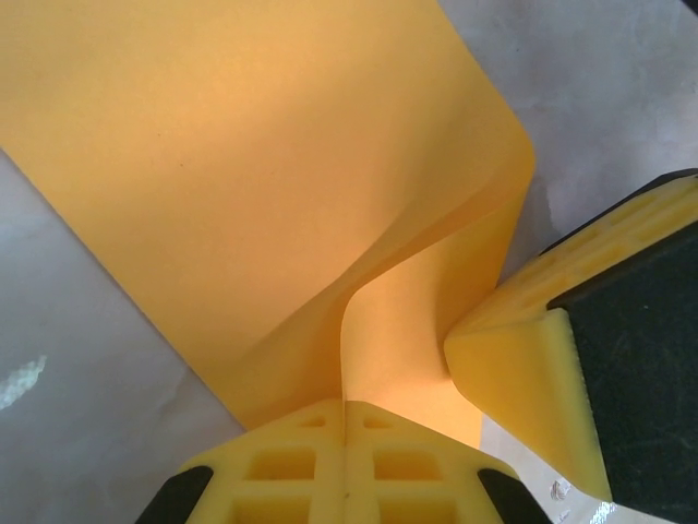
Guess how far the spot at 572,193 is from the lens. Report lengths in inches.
5.2
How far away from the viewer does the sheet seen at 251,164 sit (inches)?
3.5
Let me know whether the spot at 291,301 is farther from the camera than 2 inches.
yes
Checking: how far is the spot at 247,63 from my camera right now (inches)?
3.5
